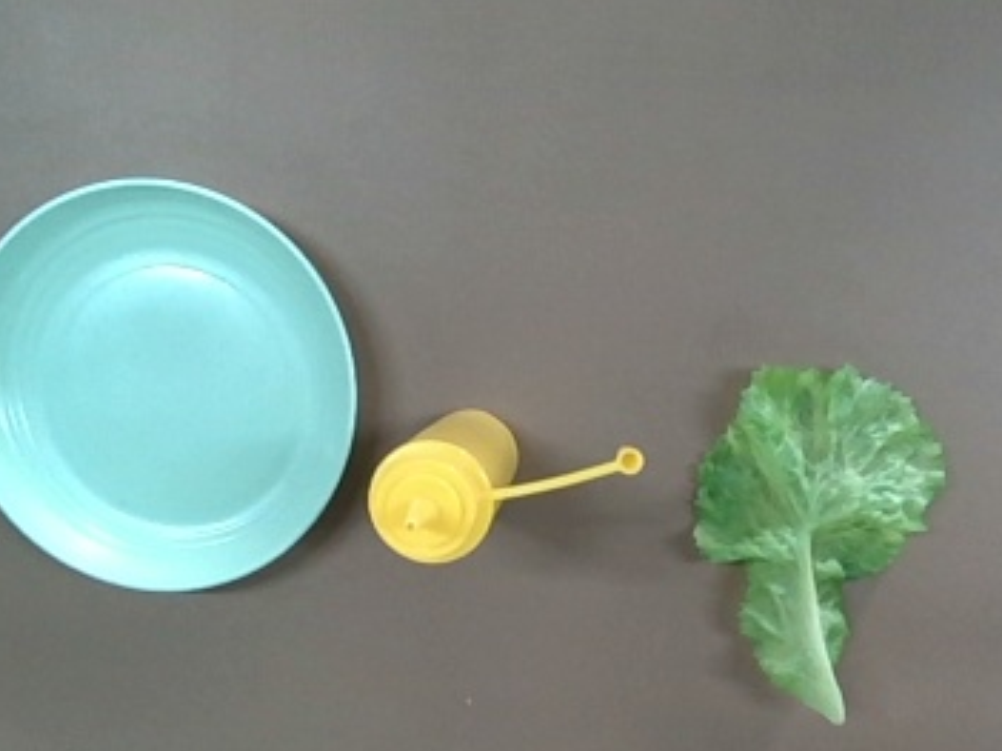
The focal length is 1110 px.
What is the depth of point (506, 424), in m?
0.558
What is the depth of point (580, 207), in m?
0.538
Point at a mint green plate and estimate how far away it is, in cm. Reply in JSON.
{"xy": [152, 355], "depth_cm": 55.0}
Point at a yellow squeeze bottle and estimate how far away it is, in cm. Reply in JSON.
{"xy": [443, 484], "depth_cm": 41.1}
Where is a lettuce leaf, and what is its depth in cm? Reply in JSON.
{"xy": [817, 484], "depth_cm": 54.0}
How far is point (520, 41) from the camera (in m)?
0.526
